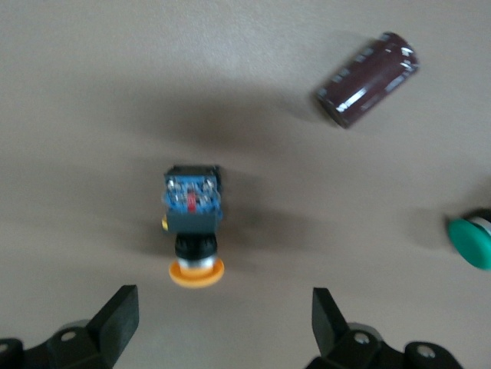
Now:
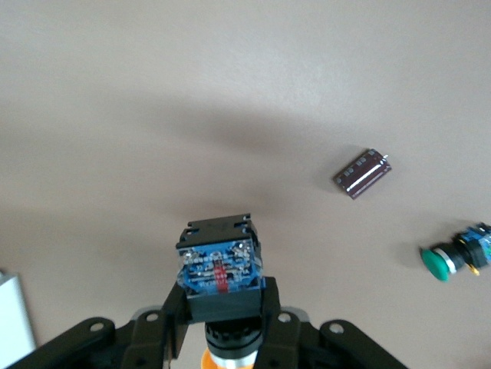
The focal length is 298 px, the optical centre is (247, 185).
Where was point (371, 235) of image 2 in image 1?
[372, 196]
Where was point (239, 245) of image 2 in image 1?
moved
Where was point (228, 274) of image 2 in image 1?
moved
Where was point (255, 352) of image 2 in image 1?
moved
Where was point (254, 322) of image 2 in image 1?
moved
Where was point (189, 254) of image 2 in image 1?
moved
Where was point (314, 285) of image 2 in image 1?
[280, 274]
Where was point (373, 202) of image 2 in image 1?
[378, 140]
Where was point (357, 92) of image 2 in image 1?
out of view
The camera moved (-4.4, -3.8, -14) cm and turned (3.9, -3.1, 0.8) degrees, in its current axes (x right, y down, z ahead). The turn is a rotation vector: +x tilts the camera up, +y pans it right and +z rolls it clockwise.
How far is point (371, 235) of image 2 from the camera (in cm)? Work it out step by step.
Same point in image 1: (372, 196)
Lens distortion: small
Without the rotation = (372, 196) rotated by (-3.9, 3.1, -0.8) degrees = (392, 215)
Disparity in x = 392 − 371 = 21 px
Pixels from centre = 392 − 247 = 145 px
Depth = (focal length × move right − pixels from centre × move ahead) / disparity = (298 × (-4.4) − 145 × (-14)) / 21 = (-1311.2 − (-2030)) / 21 = 718.8 / 21 = 34.2 cm
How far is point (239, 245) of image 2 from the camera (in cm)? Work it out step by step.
Same point in image 1: it moved, so can't triangulate
Depth by eye ≈ 14.3 cm
